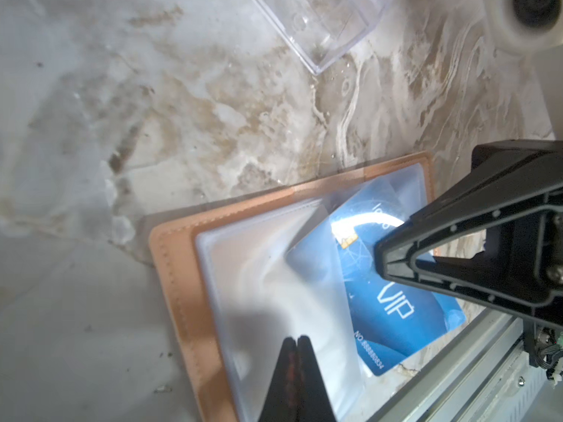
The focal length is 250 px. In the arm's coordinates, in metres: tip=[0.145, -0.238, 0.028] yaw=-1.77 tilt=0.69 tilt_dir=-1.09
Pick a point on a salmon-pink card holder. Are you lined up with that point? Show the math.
Salmon-pink card holder: pixel (174, 282)
Spot straight below the gripper: (271, 334)
Offset right in the picture ≈ -0.037 m
Offset up in the picture ≈ 0.027 m
Picture right, in the arm's axes = (cos(yaw), sin(yaw)) = (cos(-1.77), sin(-1.77)) = (-0.198, -0.980)
Picture up, in the arm's axes = (-sin(yaw), cos(yaw)) = (0.980, -0.198)
Move = offset right × picture right + offset up × picture up = -0.037 × (-0.198, -0.980) + 0.027 × (0.980, -0.198) = (0.034, 0.031) m
New position = tip + move = (0.145, -0.238) + (0.034, 0.031) = (0.179, -0.207) m
Length of the move = √(0.034² + 0.031²) = 0.046 m
Lined up (within 0.02 m)? 0.046 ≥ 0.02, so no
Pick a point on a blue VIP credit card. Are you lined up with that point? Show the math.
Blue VIP credit card: pixel (387, 316)
Spot straight below the gripper: (271, 334)
Offset right in the picture ≈ 0.055 m
Offset up in the picture ≈ 0.001 m
Picture right, in the arm's axes = (cos(yaw), sin(yaw)) = (cos(-1.77), sin(-1.77)) = (-0.198, -0.980)
Picture up, in the arm's axes = (-sin(yaw), cos(yaw)) = (0.980, -0.198)
Move = offset right × picture right + offset up × picture up = 0.055 × (-0.198, -0.980) + 0.001 × (0.980, -0.198) = (-0.010, -0.054) m
New position = tip + move = (0.145, -0.238) + (-0.010, -0.054) = (0.135, -0.292) m
Length of the move = √((-0.010)² + (-0.054)²) = 0.055 m
Lined up (within 0.02 m)? 0.055 ≥ 0.02, so no
